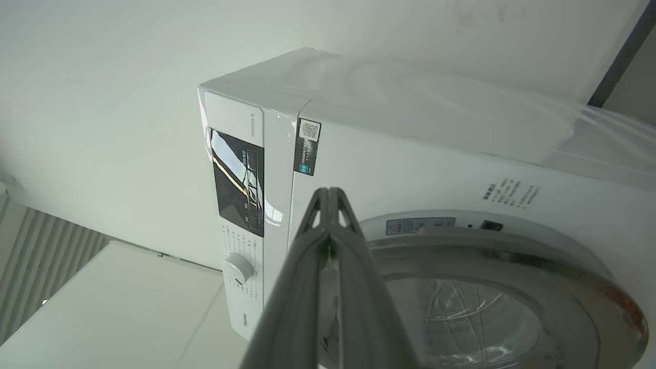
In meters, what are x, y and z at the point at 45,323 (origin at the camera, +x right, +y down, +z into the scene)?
(-1.725, 0.869, 1.473)

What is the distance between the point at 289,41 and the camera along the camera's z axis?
2.684 feet

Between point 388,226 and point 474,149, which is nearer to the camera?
point 474,149

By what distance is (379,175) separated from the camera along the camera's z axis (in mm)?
286

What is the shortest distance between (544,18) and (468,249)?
2.415 feet

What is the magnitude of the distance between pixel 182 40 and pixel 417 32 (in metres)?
0.798

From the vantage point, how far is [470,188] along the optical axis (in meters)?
0.273

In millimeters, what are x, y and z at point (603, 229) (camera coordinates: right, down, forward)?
(305, 50, 264)

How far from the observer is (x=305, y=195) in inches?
12.74

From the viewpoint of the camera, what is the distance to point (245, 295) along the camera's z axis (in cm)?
50.4

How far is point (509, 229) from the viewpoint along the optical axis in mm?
289

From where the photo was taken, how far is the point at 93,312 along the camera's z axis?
1597mm

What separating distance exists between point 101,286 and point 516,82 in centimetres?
262.1

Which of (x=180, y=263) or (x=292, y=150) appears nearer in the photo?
(x=292, y=150)

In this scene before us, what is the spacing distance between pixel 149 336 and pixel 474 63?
2.086 metres

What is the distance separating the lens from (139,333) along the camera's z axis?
1503mm

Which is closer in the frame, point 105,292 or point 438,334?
point 438,334

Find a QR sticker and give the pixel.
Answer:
[307,147]
